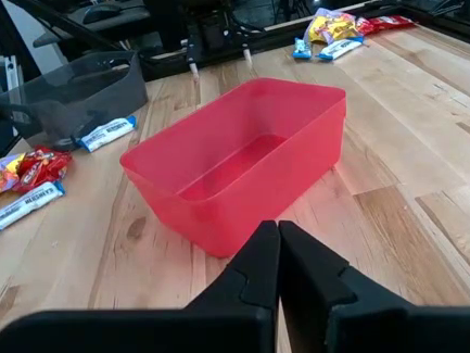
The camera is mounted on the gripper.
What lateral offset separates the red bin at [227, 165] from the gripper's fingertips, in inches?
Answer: Something like 1.3 in left.
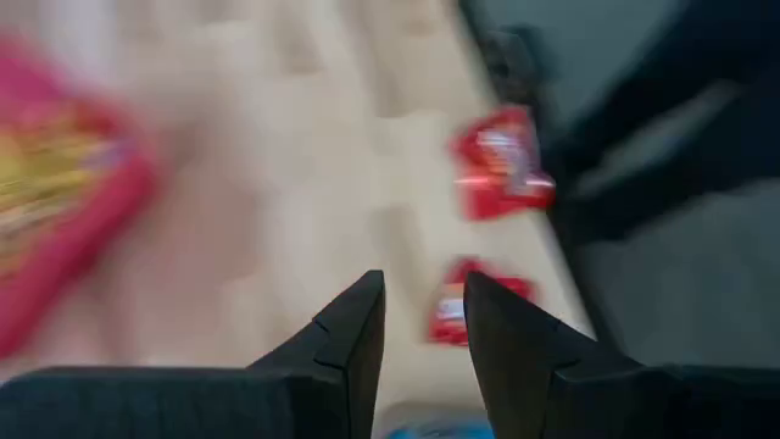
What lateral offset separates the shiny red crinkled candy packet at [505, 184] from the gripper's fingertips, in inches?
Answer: Something like 3.1 in right.
